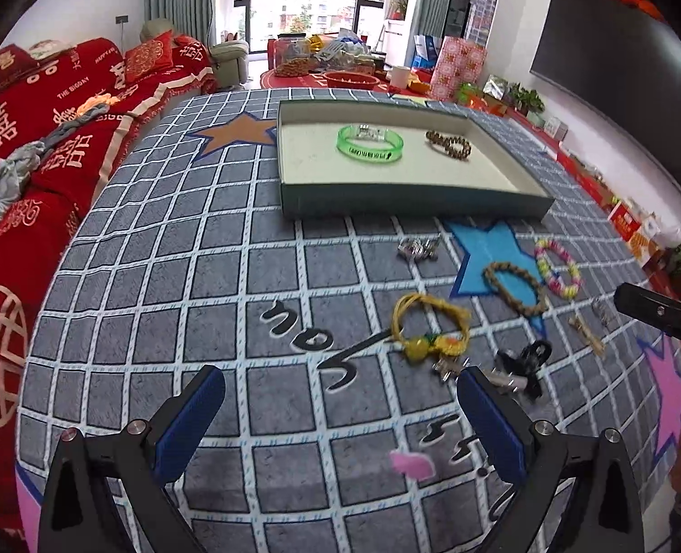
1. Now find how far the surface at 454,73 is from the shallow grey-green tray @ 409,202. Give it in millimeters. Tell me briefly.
The distance separating the shallow grey-green tray @ 409,202 and the surface at 454,73 is roughly 2675 mm.
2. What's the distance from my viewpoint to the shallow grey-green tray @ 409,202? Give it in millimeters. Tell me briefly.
From the lens, the shallow grey-green tray @ 409,202 is about 217 mm away.
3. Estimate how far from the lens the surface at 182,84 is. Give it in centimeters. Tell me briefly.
Along the camera's viewing axis, the surface at 182,84 is 119.7 cm out.
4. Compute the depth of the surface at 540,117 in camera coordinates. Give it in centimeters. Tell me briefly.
Seen from the camera, the surface at 540,117 lies at a depth of 157.1 cm.
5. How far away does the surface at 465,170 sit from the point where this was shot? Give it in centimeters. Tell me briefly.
The surface at 465,170 sits 29.6 cm from the camera.
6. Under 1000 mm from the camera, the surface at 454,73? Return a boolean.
false
